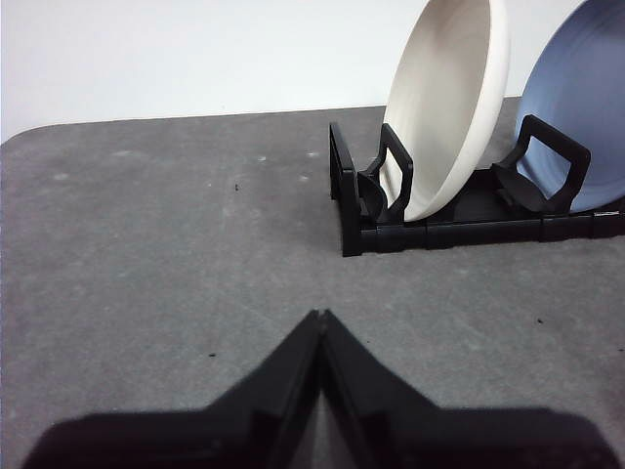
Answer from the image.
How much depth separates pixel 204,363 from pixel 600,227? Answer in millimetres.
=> ~101 millimeters
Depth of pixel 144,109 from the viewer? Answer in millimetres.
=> ~694 millimeters
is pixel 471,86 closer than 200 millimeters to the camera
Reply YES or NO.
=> NO
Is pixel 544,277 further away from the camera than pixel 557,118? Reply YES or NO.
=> NO
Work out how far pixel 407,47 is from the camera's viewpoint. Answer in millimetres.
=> ~432 millimeters
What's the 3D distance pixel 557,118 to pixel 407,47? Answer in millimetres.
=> ~164 millimeters
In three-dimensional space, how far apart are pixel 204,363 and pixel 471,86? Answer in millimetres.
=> ~278 millimeters
